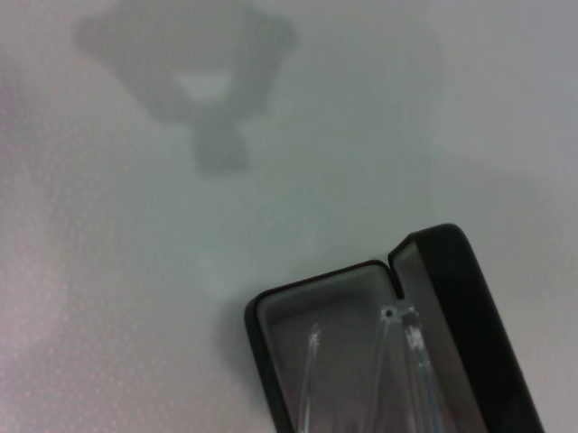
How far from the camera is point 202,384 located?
20.1cm

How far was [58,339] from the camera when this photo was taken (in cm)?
18.5

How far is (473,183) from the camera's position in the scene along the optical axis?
0.286 meters

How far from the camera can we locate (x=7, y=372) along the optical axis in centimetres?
17.7

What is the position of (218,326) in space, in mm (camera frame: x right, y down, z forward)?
(-29, 41, 209)

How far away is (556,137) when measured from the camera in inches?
12.70

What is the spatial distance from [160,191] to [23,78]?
0.065 m

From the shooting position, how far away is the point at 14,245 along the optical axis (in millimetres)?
189

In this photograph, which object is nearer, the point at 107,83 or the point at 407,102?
the point at 107,83

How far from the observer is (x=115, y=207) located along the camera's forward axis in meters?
0.207

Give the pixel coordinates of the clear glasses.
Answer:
[397, 360]

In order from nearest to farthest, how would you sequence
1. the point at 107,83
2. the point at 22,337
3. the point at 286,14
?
the point at 22,337 < the point at 107,83 < the point at 286,14

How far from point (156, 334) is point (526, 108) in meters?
0.244

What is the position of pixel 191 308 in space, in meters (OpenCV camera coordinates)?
(-0.039, 0.034, 0.208)

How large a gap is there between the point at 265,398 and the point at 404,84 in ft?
0.569

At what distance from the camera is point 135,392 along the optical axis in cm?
19.0

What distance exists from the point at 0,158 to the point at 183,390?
10.5cm

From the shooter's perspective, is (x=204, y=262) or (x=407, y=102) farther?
(x=407, y=102)
